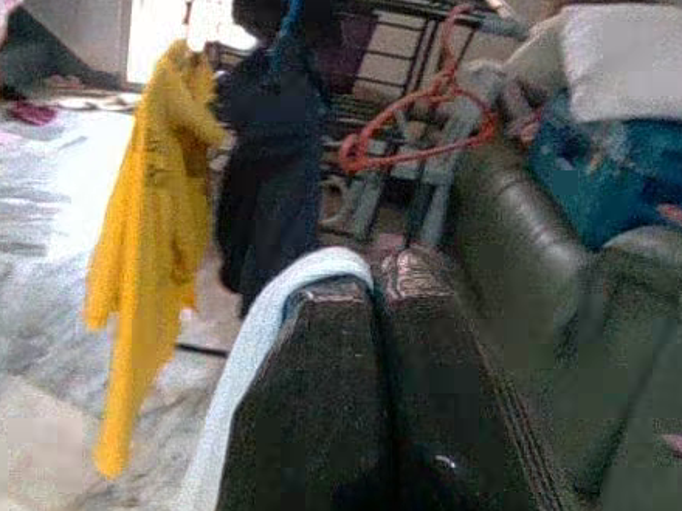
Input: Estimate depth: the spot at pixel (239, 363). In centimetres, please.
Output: Roughly 9.2 centimetres from the viewpoint.
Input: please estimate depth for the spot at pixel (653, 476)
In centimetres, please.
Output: Around 90.3 centimetres.
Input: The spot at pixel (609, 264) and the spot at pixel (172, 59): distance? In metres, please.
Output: It's about 0.823 metres.
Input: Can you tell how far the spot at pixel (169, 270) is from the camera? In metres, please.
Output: Somewhere near 0.826 metres.
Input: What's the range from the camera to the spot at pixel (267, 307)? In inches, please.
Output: The camera is 3.5 inches from the spot at pixel (267, 307).
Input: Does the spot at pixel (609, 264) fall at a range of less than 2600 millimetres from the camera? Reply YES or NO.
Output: YES.
